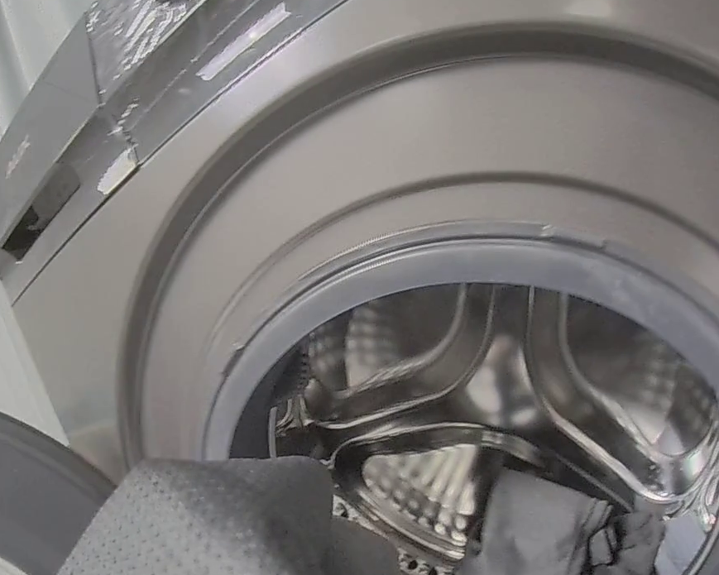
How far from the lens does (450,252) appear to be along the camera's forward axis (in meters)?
0.170

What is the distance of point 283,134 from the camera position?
0.623 ft

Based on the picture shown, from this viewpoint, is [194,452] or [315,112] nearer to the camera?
[315,112]

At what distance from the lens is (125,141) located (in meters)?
0.208

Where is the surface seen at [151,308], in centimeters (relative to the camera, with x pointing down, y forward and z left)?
(0.9, 23.5, 12.1)

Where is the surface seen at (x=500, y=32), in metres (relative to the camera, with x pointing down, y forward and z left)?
(-0.091, 0.150, -0.053)

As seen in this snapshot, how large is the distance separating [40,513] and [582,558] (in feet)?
1.381

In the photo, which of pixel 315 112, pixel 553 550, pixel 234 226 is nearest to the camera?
pixel 315 112

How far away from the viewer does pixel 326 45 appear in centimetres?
16.8

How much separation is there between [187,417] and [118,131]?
17.4cm

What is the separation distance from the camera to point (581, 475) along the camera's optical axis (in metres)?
0.422

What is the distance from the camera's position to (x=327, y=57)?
0.170m

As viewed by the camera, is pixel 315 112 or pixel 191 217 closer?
pixel 315 112

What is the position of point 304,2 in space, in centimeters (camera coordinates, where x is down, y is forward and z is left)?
(-11.8, 16.6, 1.6)

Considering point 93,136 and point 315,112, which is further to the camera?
point 93,136

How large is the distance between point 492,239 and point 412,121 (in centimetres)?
5.4

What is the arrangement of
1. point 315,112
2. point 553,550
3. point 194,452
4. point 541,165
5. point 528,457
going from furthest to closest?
point 528,457, point 553,550, point 194,452, point 315,112, point 541,165

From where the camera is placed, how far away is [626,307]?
15.1 centimetres

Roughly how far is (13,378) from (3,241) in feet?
4.108

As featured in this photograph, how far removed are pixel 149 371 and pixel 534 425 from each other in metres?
0.387

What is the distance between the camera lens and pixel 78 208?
23.2 centimetres

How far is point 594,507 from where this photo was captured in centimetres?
34.4

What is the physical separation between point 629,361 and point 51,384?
1.768ft
